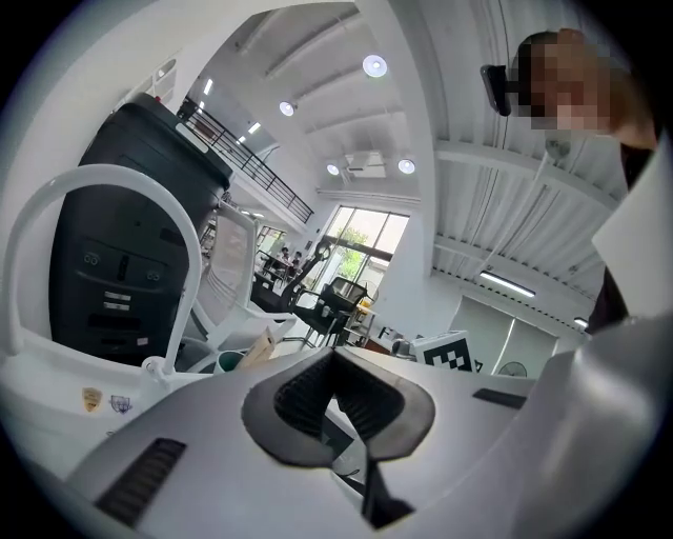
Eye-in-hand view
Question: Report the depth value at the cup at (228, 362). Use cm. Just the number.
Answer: 26

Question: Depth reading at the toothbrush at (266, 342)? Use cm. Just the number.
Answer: 26

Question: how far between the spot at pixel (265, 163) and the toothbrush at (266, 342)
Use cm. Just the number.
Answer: 633

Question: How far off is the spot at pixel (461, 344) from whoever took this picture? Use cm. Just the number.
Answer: 13

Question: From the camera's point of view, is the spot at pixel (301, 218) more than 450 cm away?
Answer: yes

